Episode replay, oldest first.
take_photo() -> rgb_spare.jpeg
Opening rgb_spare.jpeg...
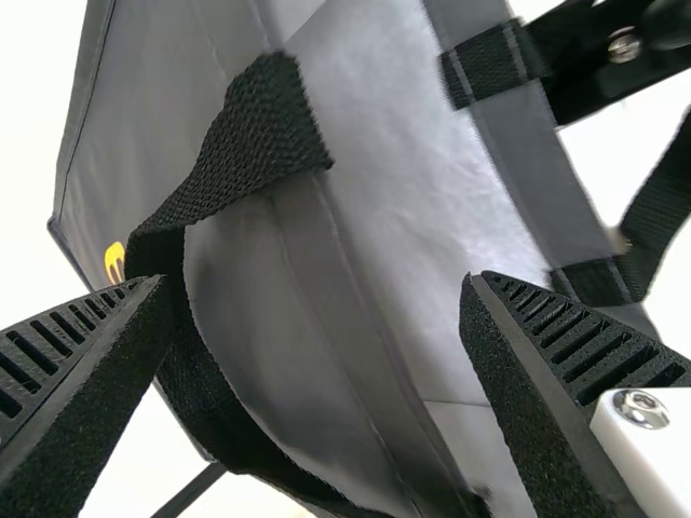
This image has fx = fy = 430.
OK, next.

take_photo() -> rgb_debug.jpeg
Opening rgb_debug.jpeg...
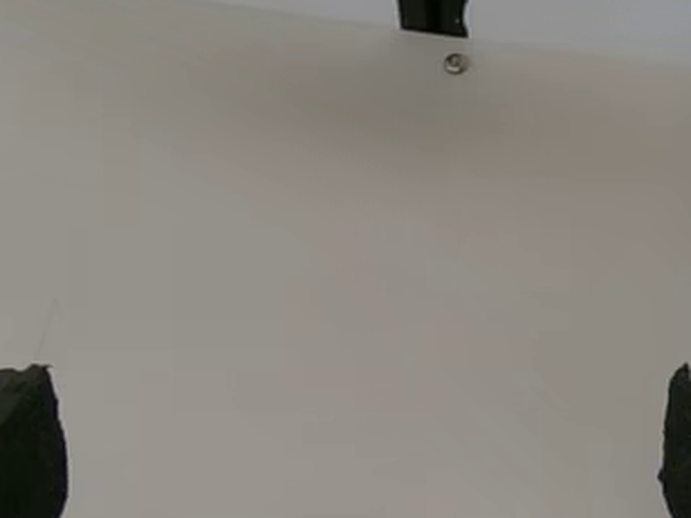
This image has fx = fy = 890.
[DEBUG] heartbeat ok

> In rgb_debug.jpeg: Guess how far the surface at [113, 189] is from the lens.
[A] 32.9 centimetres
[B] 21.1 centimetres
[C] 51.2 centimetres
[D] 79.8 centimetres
C
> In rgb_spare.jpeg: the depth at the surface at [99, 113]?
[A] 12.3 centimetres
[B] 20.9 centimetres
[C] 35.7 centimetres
B
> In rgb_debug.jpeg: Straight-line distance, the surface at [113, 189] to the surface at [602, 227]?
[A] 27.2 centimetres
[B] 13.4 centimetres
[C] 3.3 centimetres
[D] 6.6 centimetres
A
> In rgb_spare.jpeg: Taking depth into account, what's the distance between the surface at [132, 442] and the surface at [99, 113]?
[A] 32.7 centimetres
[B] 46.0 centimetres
A
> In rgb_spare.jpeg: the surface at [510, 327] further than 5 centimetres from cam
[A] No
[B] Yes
B
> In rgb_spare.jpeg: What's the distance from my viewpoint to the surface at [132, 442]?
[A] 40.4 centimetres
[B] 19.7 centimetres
A
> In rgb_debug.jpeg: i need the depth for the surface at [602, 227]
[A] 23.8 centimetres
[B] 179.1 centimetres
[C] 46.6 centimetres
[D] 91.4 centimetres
C
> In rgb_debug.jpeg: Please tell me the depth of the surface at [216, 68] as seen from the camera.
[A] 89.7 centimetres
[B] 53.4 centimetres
B
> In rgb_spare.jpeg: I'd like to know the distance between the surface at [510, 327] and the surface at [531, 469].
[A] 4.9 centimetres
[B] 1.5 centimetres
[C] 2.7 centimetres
C
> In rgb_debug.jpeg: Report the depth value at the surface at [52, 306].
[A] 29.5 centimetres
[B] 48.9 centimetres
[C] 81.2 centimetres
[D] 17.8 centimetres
B
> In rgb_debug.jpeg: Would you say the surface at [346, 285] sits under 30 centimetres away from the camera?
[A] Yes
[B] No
B
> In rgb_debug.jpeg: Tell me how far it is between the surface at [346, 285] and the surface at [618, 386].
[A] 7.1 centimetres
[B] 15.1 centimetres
B
